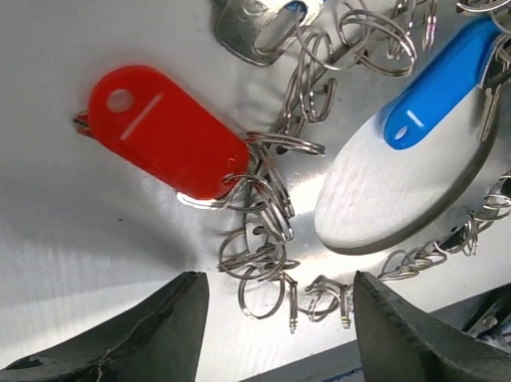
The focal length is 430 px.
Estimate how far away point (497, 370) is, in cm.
6.6
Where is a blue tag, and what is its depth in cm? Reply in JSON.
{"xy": [445, 83], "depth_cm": 14.0}
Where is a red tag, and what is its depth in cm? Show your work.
Position in the image: (151, 123)
Endpoints: (139, 167), (193, 99)
Span in pixels = √((193 − 139)² + (167 − 99)²) = 87 px
True span ≈ 2.2 cm
Depth = focal length × true span ÷ span in pixels = 430 × 2.2 ÷ 87 = 10.9 cm
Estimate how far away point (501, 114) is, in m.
0.18
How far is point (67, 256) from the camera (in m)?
0.12
